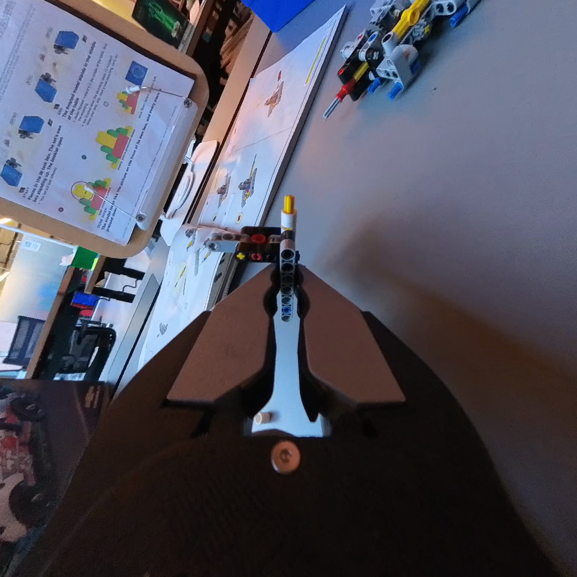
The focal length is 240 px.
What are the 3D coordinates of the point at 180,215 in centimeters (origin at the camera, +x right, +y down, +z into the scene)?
(-22.2, -14.9, 49.7)

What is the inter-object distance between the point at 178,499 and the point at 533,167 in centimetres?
16.5

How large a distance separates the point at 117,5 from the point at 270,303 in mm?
7724

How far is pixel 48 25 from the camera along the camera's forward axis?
34.7cm

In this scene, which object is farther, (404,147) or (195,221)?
(195,221)

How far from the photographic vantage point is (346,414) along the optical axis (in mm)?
61

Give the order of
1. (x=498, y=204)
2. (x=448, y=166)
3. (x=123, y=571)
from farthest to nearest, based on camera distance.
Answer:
(x=448, y=166), (x=498, y=204), (x=123, y=571)

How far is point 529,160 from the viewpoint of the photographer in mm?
105

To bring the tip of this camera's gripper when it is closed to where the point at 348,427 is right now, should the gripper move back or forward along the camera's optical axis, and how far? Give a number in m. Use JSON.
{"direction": "back", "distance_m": 0.094}

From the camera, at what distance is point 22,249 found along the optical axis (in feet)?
16.22

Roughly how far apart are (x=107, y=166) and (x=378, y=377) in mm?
479

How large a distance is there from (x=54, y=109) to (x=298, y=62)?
0.36 metres

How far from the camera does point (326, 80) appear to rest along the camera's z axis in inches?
9.65

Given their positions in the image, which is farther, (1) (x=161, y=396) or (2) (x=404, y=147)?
(2) (x=404, y=147)

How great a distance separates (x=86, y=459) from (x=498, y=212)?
0.17 metres

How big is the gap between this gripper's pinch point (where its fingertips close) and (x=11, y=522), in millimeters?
600

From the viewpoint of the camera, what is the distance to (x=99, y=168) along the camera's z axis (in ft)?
1.22

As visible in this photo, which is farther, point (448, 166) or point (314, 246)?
point (314, 246)

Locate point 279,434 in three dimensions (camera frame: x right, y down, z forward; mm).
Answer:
(-6, 97, 160)

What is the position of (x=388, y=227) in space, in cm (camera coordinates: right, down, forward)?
(6.0, -3.7, 14.6)

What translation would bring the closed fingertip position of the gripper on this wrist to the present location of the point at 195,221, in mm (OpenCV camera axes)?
(-161, -102, 268)

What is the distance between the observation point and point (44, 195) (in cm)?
36.0

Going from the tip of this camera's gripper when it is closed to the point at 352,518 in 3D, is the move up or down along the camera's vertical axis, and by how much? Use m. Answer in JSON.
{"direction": "down", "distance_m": 0.055}

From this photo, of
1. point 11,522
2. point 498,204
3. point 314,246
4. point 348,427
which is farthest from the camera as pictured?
point 11,522

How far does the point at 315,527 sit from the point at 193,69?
54.0 centimetres

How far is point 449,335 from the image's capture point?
0.356 feet

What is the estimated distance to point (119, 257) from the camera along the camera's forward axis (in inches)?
15.26
